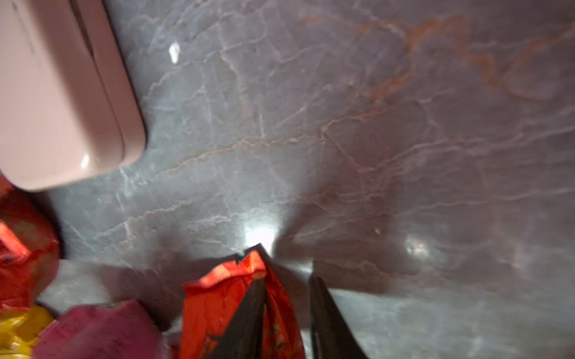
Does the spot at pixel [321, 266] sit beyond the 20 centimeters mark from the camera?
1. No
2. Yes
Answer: 1
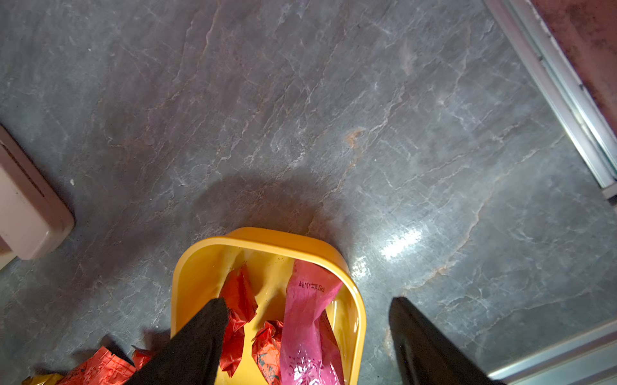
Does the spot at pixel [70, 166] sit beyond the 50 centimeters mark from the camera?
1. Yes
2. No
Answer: 2
